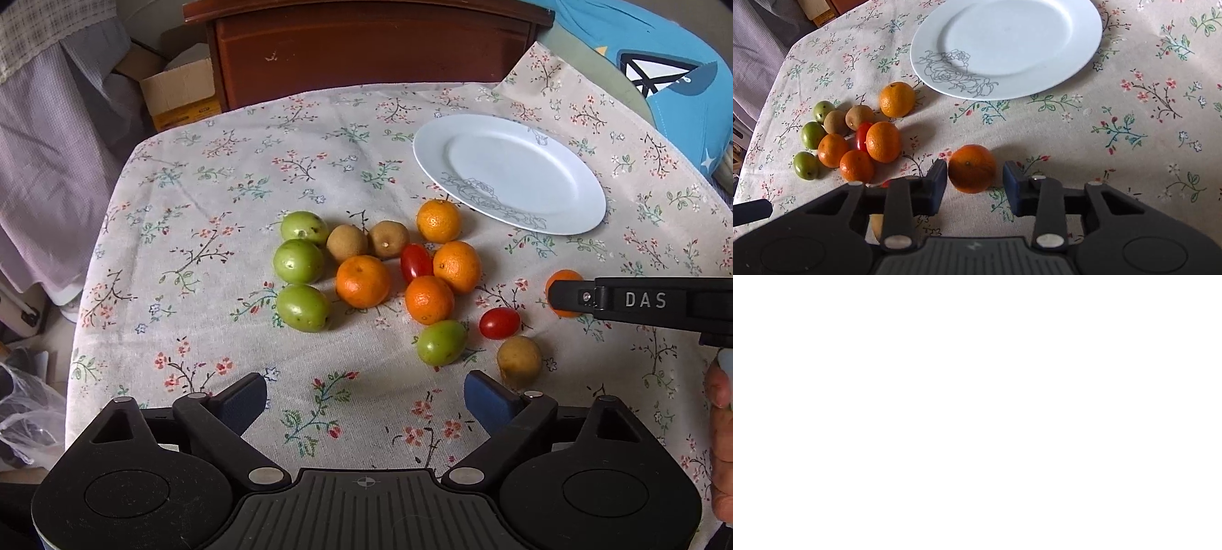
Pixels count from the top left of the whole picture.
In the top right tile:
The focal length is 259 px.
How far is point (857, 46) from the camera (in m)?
0.347
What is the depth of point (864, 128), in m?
0.218
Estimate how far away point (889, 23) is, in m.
0.360
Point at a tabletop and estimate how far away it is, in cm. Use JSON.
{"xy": [1151, 150], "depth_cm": 15.2}
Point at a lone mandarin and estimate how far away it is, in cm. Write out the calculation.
Pixel: (972, 167)
Endpoints: (973, 144), (973, 193)
Size in pixels = 193 - 144 = 49 px
Real size ≈ 3.2 cm
Depth = focal length × real size / size in pixels = 259 × 3.2 / 49 = 16.9 cm
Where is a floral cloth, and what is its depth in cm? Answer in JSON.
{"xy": [1046, 122], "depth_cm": 19.3}
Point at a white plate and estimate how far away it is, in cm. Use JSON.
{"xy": [1085, 45], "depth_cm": 21.5}
